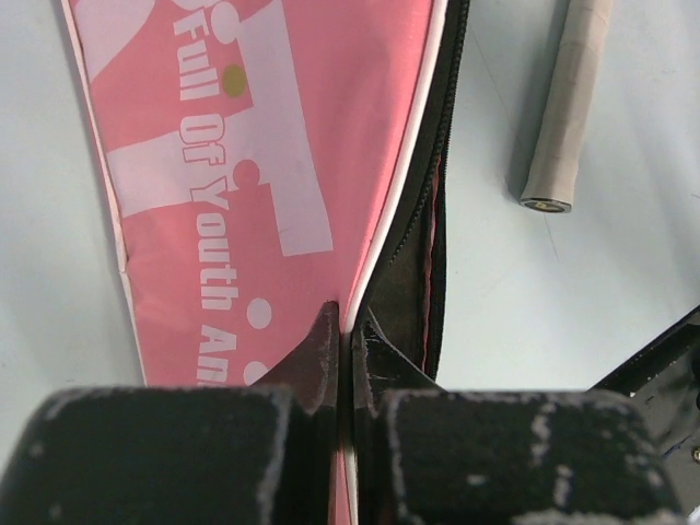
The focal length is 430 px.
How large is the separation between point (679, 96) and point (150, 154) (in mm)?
374

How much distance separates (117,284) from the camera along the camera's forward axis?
20.2 centimetres

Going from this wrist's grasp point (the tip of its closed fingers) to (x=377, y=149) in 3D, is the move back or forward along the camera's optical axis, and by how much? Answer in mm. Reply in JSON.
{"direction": "back", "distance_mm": 28}

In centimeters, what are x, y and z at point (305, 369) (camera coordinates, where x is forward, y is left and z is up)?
(9.0, 1.0, -2.2)

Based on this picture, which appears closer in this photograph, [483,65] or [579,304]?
[483,65]

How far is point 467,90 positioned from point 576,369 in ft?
0.67

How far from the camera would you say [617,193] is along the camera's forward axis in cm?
30.5

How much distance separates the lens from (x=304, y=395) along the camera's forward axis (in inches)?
2.96

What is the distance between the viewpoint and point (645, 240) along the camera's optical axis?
316 mm

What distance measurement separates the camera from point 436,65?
112 millimetres

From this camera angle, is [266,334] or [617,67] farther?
[617,67]

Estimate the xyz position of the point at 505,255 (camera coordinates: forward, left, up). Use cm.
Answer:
(27.4, -10.0, 0.5)

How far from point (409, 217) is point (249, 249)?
3.15 inches

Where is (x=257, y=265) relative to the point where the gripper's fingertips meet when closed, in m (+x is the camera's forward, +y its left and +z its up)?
(0.022, 0.035, 0.017)

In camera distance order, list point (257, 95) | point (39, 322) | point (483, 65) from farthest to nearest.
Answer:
point (483, 65) > point (39, 322) > point (257, 95)

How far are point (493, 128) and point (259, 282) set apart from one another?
18.5 centimetres

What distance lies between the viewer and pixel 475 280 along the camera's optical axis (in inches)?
10.53

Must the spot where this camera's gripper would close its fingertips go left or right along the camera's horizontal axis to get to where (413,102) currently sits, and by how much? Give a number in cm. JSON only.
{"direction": "right", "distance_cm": 1.9}

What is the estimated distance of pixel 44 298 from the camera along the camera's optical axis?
0.19 m

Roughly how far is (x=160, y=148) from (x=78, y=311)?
8.5 cm

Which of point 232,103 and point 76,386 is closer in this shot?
point 232,103

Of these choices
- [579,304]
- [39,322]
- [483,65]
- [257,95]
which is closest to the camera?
[257,95]

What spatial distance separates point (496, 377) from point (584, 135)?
0.583 feet

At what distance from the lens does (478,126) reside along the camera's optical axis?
26.5 centimetres

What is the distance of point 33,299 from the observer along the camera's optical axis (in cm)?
19.1

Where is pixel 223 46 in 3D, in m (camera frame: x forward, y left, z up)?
(0.170, 0.051, 0.086)

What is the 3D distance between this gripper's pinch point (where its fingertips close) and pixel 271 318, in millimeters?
35
